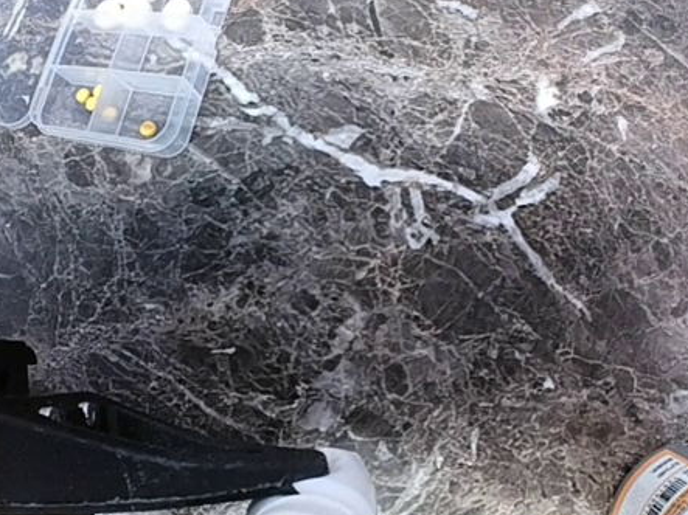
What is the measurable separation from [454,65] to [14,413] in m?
0.173

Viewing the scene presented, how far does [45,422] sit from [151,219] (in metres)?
0.108

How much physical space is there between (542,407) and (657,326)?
51 mm

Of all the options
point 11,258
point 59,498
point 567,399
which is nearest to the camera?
point 59,498

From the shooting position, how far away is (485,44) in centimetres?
18.2

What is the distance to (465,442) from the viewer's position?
16.8 centimetres

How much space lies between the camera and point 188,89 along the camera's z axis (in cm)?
17.3

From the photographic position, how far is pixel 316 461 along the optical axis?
0.360ft

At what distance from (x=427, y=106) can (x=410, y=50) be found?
23mm

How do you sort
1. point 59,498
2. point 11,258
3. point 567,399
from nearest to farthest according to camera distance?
1. point 59,498
2. point 567,399
3. point 11,258

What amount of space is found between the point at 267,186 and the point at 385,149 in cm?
4.3

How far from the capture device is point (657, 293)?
16.7 centimetres

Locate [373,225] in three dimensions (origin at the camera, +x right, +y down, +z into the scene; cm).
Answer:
(1.0, -1.1, 17.8)

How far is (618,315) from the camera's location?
168 millimetres

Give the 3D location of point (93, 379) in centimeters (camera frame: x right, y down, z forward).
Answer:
(-9.3, 4.6, 18.1)

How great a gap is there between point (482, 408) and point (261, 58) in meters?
0.147

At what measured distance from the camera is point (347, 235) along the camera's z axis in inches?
7.03

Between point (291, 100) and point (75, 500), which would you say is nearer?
point (75, 500)

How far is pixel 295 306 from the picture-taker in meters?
0.178

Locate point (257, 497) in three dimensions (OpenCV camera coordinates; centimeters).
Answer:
(-1.7, 4.9, 10.0)

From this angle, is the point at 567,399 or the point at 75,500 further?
the point at 567,399

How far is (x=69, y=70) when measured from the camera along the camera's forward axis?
0.581 ft

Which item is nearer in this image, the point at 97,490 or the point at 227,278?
the point at 97,490
